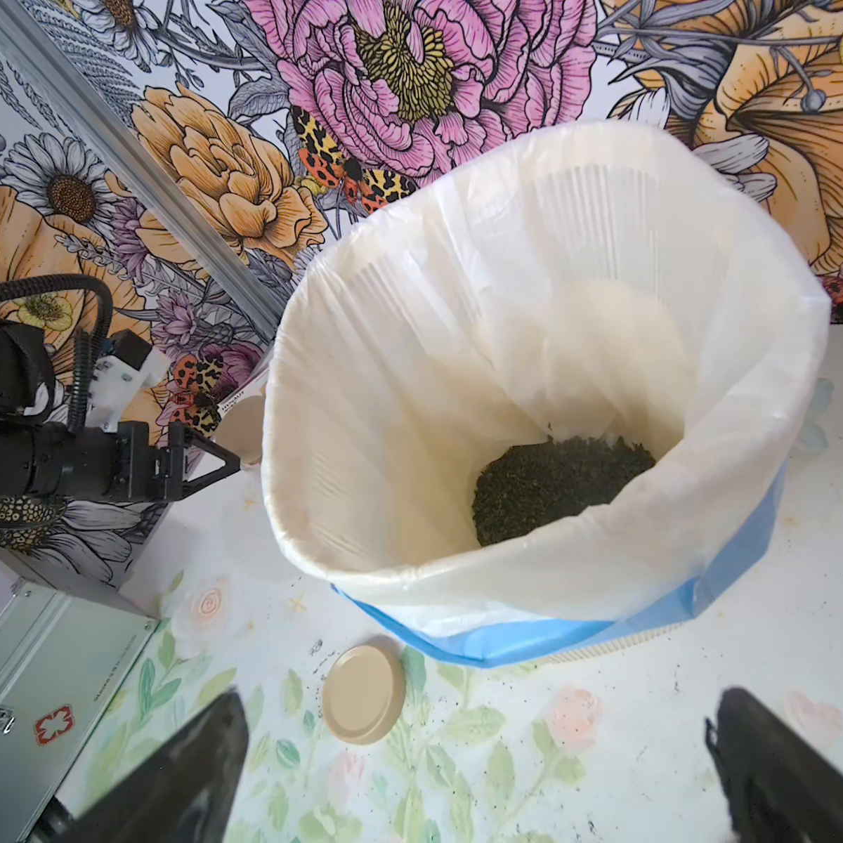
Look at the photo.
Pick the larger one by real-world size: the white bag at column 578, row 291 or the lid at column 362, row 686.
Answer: white bag
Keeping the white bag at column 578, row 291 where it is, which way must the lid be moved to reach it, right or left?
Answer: right
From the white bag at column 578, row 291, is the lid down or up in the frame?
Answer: down
